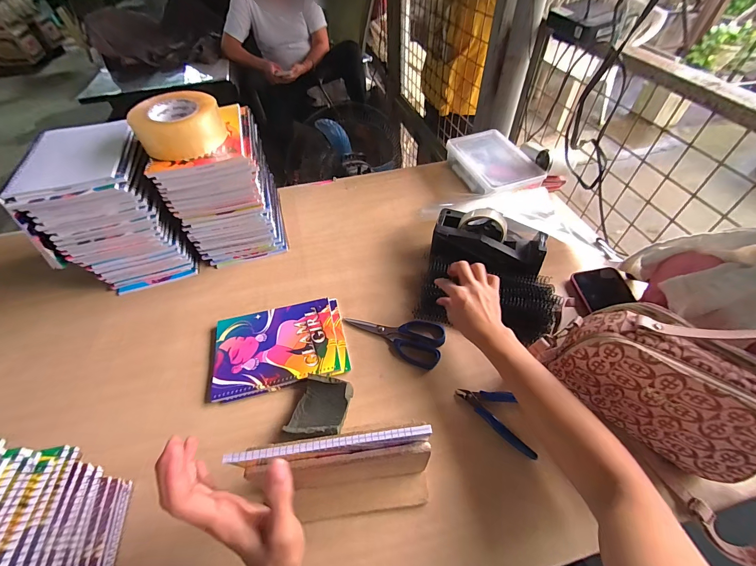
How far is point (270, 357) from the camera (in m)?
0.530
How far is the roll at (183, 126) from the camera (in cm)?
52.3
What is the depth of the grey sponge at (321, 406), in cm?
44.8
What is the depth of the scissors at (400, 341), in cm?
54.3
